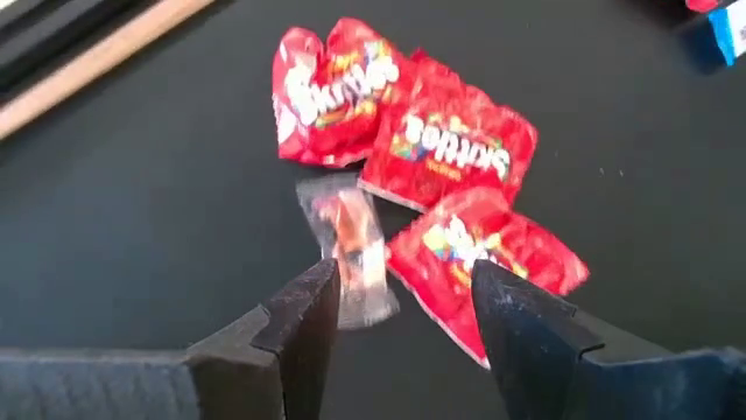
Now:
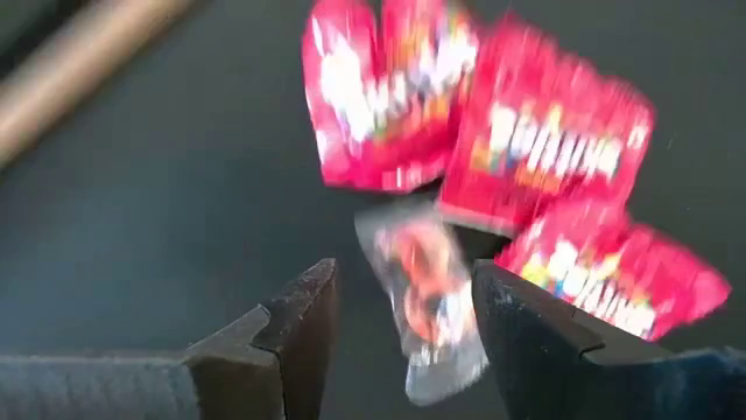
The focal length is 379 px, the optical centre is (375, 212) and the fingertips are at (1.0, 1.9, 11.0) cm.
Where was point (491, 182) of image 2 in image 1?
[406, 166]
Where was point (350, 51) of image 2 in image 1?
[304, 66]
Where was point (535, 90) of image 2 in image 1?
[441, 103]
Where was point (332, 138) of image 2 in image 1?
[288, 124]
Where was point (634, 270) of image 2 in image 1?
[514, 245]
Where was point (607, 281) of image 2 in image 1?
[491, 252]
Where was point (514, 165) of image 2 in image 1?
[425, 154]
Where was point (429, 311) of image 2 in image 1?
[349, 260]
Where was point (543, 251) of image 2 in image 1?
[443, 223]
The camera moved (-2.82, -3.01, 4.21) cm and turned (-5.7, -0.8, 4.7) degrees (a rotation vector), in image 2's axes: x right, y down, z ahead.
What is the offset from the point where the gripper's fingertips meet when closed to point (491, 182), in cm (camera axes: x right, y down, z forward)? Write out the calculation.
Match in image 1: (406, 166)
Lens distortion: small
With the camera's turn undone = (406, 166) rotated by (5.7, 0.8, -4.7) degrees = (406, 124)
Parallax in x = 406 − 491 = -85 px
Pixels from centre = 406 − 375 = 31 px
Depth = (focal length × move right − pixels from centre × move ahead) ÷ parallax = (379 × (-2.82) − 31 × 4.21) ÷ (-85) = (-1068.78 − 130.51) ÷ (-85) = -1199.29 ÷ (-85) = 14.1 cm
Right of the camera = (x − centre x) × depth ÷ focal length = (491 − 375) × 14.1 ÷ 379 = 4.3 cm
Down from the camera = (y − centre y) × depth ÷ focal length = (182 − 212) × 14.1 ÷ 379 = -1.1 cm
Offset = (right, down, depth) − fingertips = (4.3, -1.1, 14.1) − (1.0, 1.9, 11.0) = (3.3, -3.0, 3.1) cm
Is that point where the fingertips would close? no
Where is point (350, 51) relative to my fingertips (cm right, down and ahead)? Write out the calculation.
Match in image 1: (304, 66)
Lens distortion: small
With the camera's turn undone = (304, 66) rotated by (5.7, 0.8, -4.7) degrees = (293, 28)
Parallax in x = 293 − 350 = -57 px
Pixels from centre = 293 − 375 = -82 px
Depth = (focal length × move right − pixels from centre × move ahead) ÷ parallax = (379 × (-2.82) − (-82) × 4.21) ÷ (-57) = (-1068.78 − (-345.22)) ÷ (-57) = -723.56 ÷ (-57) = 12.7 cm
Right of the camera = (x − centre x) × depth ÷ focal length = (350 − 375) × 12.7 ÷ 379 = -0.8 cm
Down from the camera = (y − centre y) × depth ÷ focal length = (51 − 212) × 12.7 ÷ 379 = -5.4 cm
Offset = (right, down, depth) − fingertips = (-0.8, -5.4, 12.7) − (1.0, 1.9, 11.0) = (-1.8, -7.3, 1.7) cm
Is that point where the fingertips would close? no
